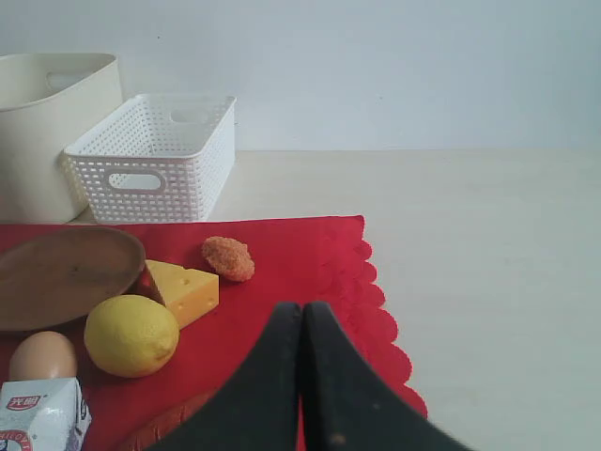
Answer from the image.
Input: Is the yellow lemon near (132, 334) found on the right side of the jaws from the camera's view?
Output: no
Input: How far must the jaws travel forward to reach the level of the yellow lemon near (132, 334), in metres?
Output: Approx. 0.163 m.
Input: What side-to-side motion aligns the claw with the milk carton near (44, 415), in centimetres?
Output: It's 14.2 cm to the left.
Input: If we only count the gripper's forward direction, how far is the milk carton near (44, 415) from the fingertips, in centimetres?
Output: 10.4 cm along the approach axis.
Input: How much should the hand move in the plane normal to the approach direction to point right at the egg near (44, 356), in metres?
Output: Aligning the claw with the egg near (44, 356) in the end effector's frame takes 0.169 m to the left and 0.129 m down.
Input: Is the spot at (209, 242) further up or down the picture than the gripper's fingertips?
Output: In the picture, the spot at (209, 242) appears further up.
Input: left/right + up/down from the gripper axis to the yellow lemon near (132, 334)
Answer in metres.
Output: Shift 0.111 m to the left and 0.115 m down.
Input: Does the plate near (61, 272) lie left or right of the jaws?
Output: My answer: left.
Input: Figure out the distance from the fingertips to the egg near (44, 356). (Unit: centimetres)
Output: About 26.5 cm.
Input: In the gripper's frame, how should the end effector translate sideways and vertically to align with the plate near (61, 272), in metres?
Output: To line the gripper up with the plate near (61, 272) in its own frame, it should move 0.218 m to the left and 0.135 m down.
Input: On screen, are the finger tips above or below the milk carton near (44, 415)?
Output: The finger tips appear above the milk carton near (44, 415) in the shot.
